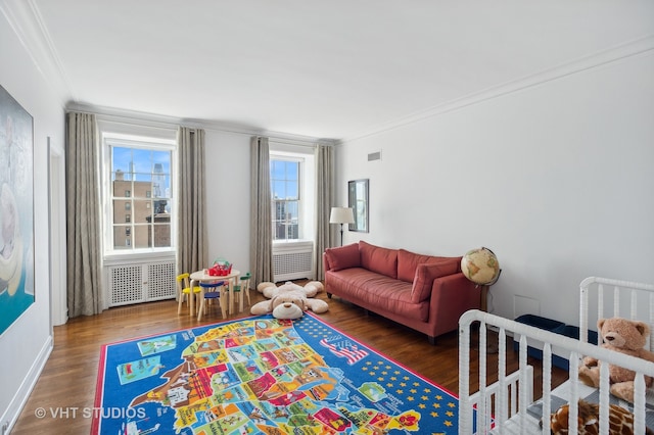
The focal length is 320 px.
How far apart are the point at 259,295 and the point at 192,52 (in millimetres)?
3470

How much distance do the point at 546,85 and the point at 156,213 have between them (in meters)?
5.11

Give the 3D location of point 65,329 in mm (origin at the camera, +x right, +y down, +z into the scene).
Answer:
(-2904, 1245, 3600)

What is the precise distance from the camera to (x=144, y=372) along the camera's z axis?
8.72ft

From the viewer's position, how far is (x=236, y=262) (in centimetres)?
525

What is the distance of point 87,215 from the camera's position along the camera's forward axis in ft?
13.1

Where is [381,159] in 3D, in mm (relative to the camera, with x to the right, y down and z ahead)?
(853, -901, 5051)

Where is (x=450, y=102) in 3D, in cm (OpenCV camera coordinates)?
(147, -137, 385)

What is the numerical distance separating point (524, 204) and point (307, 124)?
10.1ft

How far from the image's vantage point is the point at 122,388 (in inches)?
95.3

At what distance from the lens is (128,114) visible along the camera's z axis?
14.1ft

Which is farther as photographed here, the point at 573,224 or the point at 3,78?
the point at 573,224

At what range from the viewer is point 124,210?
465cm

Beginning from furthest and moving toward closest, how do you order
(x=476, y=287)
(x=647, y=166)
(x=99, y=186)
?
1. (x=99, y=186)
2. (x=476, y=287)
3. (x=647, y=166)

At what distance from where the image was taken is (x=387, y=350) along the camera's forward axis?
10.2ft

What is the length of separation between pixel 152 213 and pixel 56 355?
2.28 m

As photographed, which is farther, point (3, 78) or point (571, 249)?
point (571, 249)

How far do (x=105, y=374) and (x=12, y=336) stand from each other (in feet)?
2.53

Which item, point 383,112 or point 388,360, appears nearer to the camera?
point 388,360

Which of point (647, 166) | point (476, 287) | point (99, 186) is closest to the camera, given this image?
point (647, 166)

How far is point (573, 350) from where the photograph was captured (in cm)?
113

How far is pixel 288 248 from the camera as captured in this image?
5770 mm

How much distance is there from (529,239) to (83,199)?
508cm
